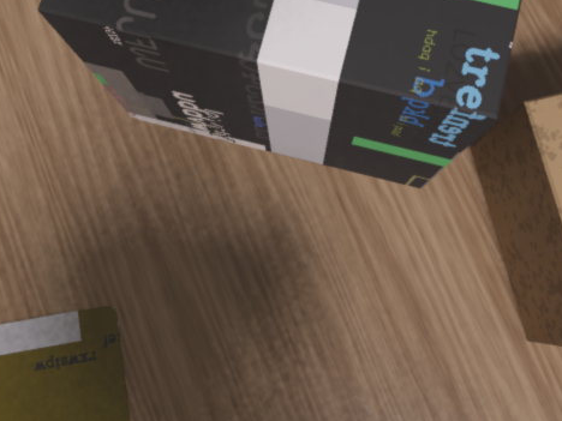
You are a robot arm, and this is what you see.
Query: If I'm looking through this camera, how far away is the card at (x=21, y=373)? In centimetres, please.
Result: 20.8 centimetres
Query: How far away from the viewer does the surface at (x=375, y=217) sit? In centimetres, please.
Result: 21.5 centimetres
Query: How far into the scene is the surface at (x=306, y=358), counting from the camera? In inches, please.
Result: 8.2 inches
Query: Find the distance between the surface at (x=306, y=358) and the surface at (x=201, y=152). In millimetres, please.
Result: 87 millimetres
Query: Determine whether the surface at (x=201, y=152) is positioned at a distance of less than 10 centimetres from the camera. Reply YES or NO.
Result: NO
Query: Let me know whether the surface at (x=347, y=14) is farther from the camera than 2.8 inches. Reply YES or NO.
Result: YES
